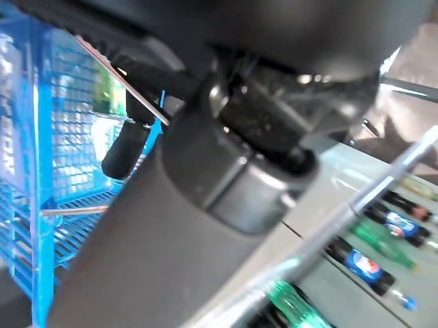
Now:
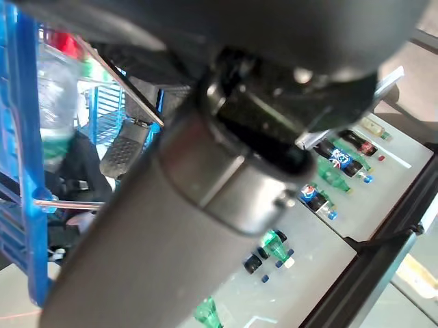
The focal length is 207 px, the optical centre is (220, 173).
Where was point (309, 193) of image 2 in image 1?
[373, 272]
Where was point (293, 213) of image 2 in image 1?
[347, 298]
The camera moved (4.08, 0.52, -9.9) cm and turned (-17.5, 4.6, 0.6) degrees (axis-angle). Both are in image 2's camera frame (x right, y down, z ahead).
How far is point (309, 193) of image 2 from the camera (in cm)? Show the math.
In image 1: (373, 272)
Lens distortion: small
Without the rotation = (373, 272) rotated by (17.5, -4.6, -0.6) degrees = (338, 198)
Parallax in x = 338 - 309 = 29 px
Pixels from centre = 338 - 220 = 118 px
Depth = (focal length · move right - pixels from centre · move ahead) / parallax = (207 · 4.08 - 118 · (-9.9)) / 29 = (844.56 - (-1168.2)) / 29 = 2012.76 / 29 = 69.4 cm
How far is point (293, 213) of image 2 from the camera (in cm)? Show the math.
In image 1: (347, 298)
Lens distortion: small
Without the rotation = (347, 298) rotated by (17.5, -4.6, -0.6) degrees = (313, 219)
Parallax in x = 313 - 293 = 20 px
Pixels from centre = 313 - 220 = 93 px
Depth = (focal length · move right - pixels from centre · move ahead) / parallax = (207 · 4.08 - 93 · (-9.9)) / 20 = (844.56 - (-920.7)) / 20 = 1765.26 / 20 = 88.3 cm
